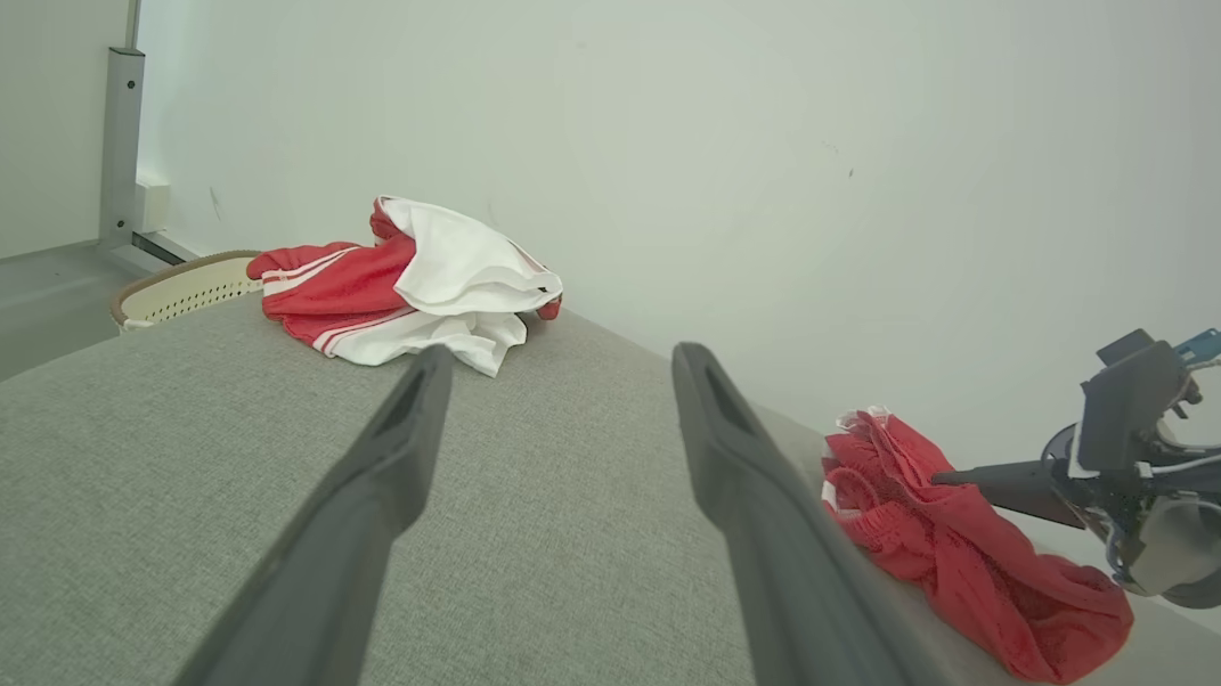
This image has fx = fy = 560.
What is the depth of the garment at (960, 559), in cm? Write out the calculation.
True span ~ 6.7 cm
Edge pixels: (929, 602), (996, 513)
Span in the image = sqrt((996 - 929)**2 + (602 - 513)**2) = 111 px
Distance from the camera = focal length * true span / span in the image = 560 * 6.7 / 111 = 33.8 cm
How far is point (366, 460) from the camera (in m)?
0.078
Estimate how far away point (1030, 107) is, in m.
0.570
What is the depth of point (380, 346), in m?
0.378
